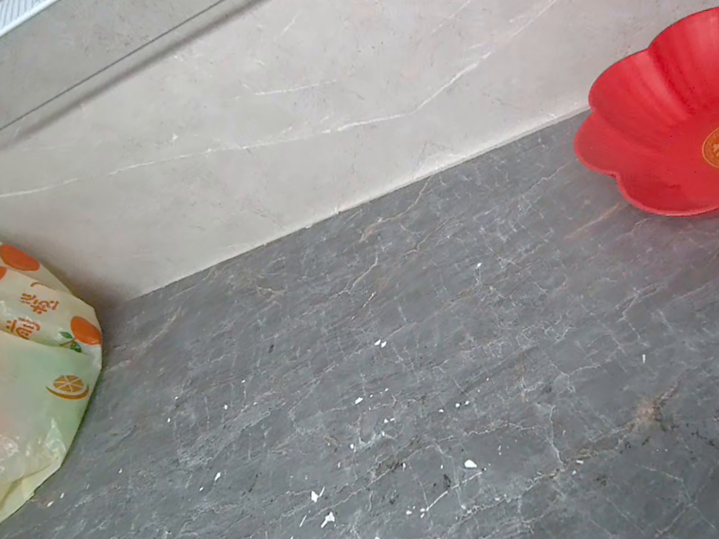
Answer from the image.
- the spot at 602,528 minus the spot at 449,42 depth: -27cm.
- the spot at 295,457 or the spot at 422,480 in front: The spot at 422,480.
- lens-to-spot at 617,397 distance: 31cm.
